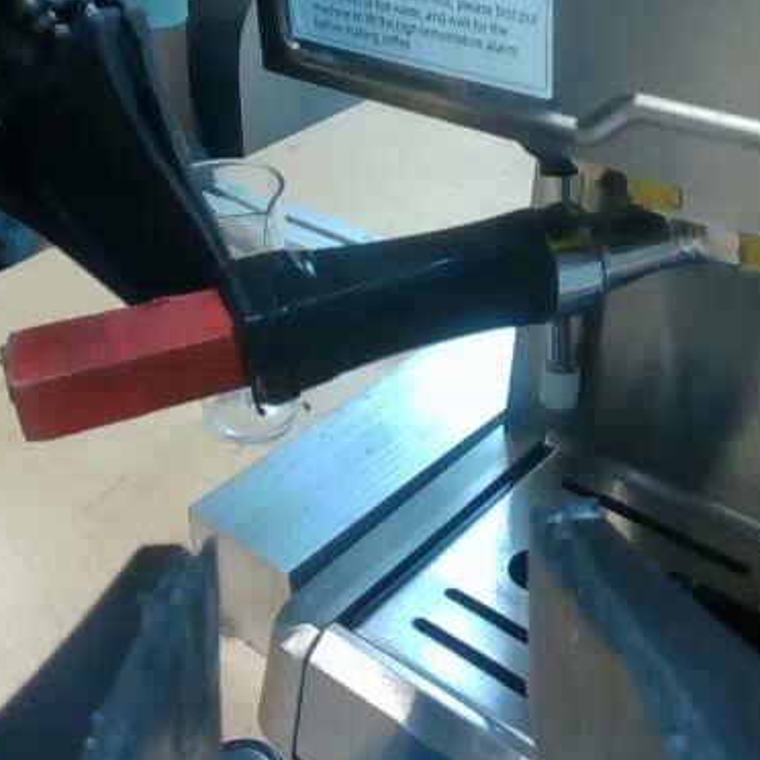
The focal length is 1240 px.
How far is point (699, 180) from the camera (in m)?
0.226
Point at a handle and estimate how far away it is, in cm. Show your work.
Position in the image: (317, 315)
Endpoints: (240, 336), (553, 257)
Apparent span = sqrt((553 - 240)^2 + (336 - 257)^2) = 323 px
True span ≈ 7.3 cm
Depth = focal length * true span / apparent span = 1240 * 7.3 / 323 = 28.0 cm
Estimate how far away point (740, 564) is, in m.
0.382
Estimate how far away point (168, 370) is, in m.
0.257
